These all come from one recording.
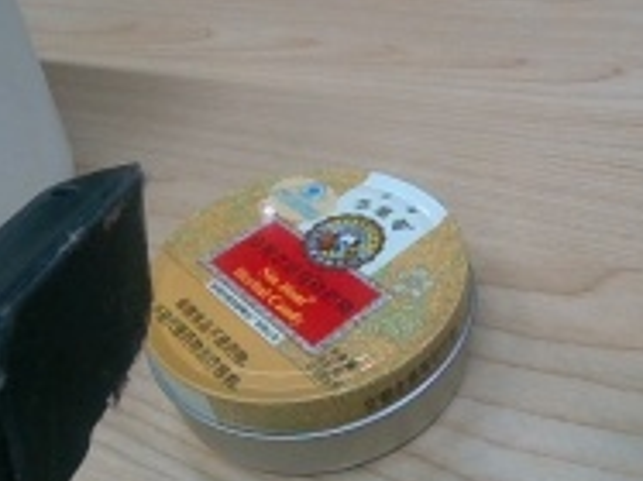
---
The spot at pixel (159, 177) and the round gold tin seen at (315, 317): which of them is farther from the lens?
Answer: The spot at pixel (159, 177).
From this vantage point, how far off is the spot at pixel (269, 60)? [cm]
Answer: Around 29.3 cm.
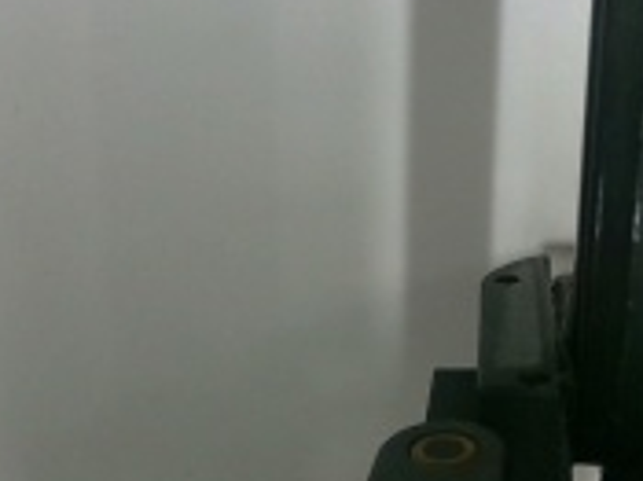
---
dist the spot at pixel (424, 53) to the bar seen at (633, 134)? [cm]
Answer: Around 8.3 cm.
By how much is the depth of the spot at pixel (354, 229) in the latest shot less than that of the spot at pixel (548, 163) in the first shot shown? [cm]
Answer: 5.1 cm.
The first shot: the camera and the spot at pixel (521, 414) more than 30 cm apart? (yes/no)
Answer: No.
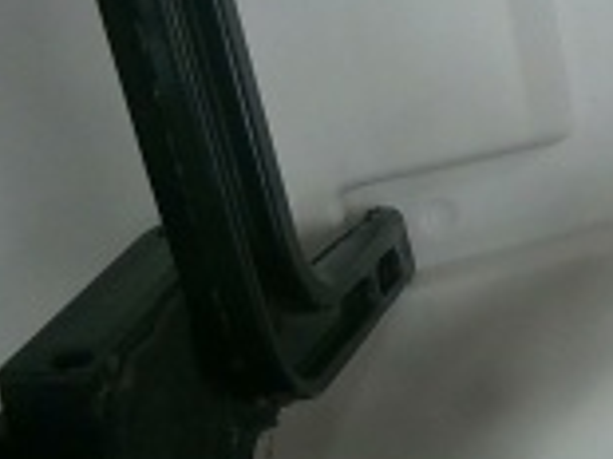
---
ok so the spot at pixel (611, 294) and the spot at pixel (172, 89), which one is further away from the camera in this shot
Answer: The spot at pixel (611, 294).
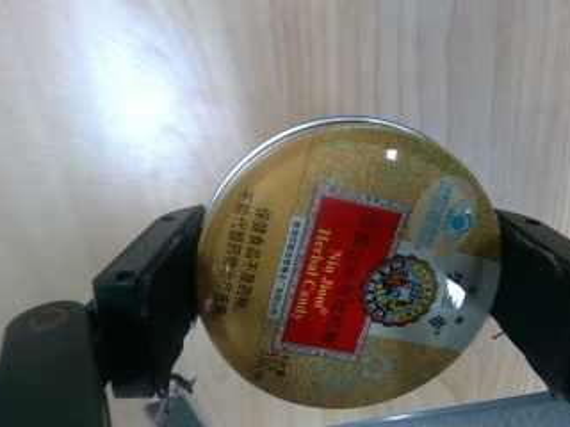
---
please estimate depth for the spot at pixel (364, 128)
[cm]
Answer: Around 7.6 cm.
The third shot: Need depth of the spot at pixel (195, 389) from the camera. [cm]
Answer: Around 7.9 cm.
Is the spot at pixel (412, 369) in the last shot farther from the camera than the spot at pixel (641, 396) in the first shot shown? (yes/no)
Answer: No.
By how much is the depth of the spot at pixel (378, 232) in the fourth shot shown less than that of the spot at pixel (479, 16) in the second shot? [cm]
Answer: 7.1 cm.
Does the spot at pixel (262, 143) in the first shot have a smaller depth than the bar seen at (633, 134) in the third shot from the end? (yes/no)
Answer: No.
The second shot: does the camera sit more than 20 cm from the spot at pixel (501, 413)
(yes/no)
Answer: No.
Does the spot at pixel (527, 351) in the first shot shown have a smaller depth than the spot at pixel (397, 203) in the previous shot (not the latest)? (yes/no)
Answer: No.
